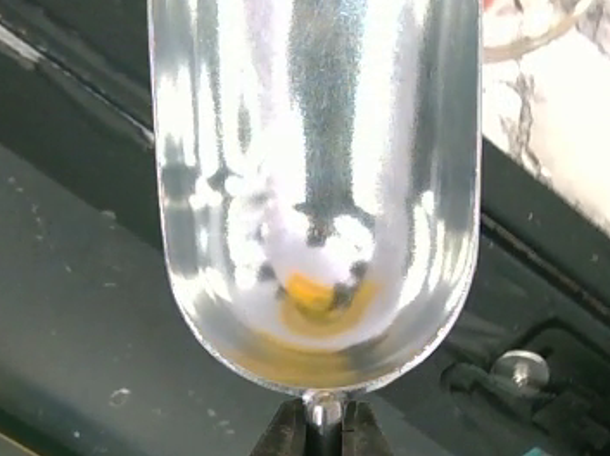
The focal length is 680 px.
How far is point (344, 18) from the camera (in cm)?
12.7
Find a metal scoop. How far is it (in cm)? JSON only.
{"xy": [317, 28], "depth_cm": 12.6}
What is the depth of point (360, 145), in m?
0.132
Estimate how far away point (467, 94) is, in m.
0.139
